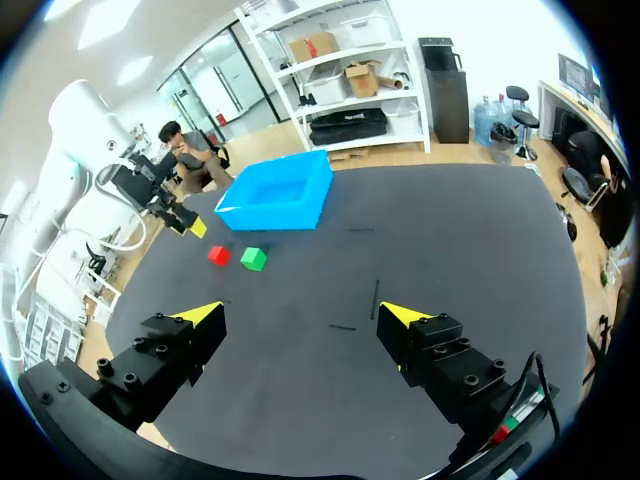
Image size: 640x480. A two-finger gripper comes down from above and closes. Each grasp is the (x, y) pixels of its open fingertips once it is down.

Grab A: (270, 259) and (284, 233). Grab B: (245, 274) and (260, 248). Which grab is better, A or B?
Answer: B

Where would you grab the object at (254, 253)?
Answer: [[254, 247], [254, 280]]

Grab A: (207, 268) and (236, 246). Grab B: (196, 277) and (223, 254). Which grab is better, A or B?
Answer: A

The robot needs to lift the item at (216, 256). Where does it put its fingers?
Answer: [[212, 267], [230, 247]]

